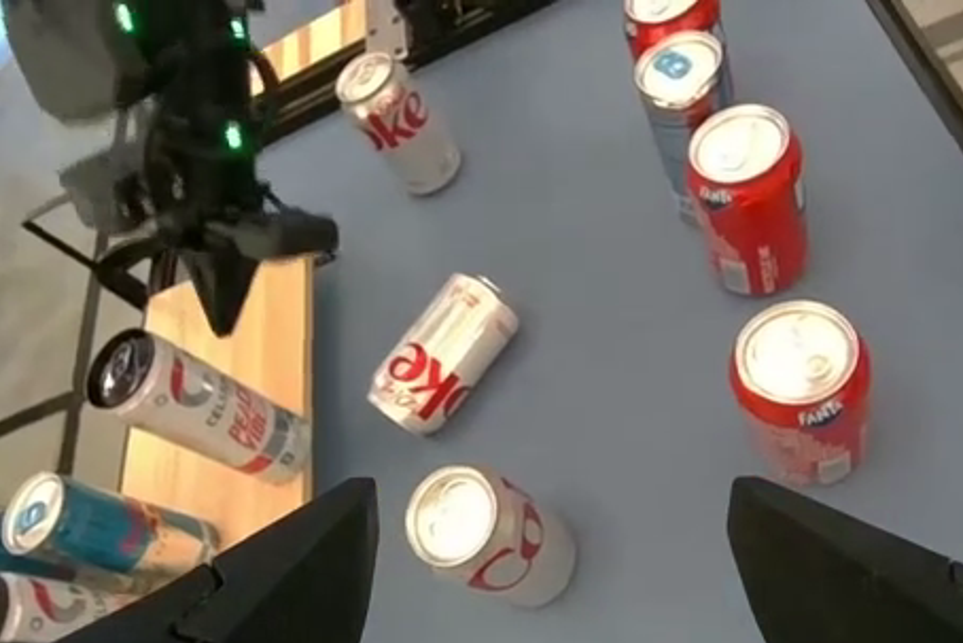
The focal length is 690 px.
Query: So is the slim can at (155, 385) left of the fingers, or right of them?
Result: left
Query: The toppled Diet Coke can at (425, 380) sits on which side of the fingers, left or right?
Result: left
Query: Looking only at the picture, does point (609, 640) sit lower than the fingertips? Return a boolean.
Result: True
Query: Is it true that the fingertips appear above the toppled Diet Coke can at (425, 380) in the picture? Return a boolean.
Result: False
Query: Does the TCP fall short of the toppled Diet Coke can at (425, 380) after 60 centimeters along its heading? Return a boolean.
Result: False
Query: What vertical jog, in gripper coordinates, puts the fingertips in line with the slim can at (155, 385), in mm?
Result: 86 down
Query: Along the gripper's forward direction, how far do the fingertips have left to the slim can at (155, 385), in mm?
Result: 297
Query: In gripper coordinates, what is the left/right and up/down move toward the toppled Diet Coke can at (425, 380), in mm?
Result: 58 left, 107 down
